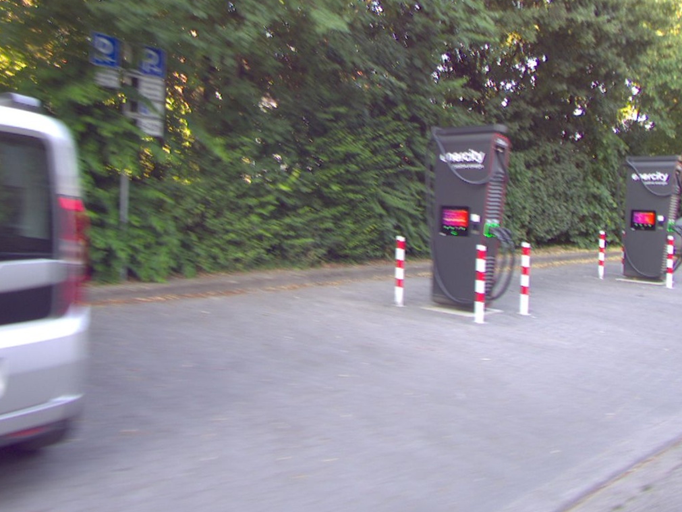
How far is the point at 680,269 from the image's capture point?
15.8m

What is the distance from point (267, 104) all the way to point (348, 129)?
74.4 inches

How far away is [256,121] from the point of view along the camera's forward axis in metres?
10.7

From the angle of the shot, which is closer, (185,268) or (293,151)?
(185,268)

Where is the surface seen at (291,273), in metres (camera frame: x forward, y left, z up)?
(10.54, 0.78, -0.27)

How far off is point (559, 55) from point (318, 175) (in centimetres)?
767

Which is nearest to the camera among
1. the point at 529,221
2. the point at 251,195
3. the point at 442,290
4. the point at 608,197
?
the point at 442,290

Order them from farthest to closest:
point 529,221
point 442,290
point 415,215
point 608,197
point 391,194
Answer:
point 608,197 > point 529,221 > point 415,215 > point 391,194 > point 442,290

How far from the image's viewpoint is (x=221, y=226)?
10468mm

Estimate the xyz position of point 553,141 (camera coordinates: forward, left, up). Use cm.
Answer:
(1820, -545, 288)

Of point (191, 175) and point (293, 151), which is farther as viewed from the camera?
point (293, 151)

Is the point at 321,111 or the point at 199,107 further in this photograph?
the point at 321,111

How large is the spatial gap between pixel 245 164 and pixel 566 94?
1157cm

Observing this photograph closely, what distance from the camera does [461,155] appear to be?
8.99m

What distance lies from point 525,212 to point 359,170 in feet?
21.2

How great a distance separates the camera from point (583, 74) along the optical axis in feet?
58.3

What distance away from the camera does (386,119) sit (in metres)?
13.1

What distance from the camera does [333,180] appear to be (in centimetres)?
1187

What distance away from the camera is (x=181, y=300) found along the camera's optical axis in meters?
8.23

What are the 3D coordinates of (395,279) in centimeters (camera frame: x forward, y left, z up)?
(1138, -87, -37)

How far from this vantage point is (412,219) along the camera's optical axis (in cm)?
1373

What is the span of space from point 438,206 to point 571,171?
34.9 ft

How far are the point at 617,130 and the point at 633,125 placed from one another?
228 centimetres
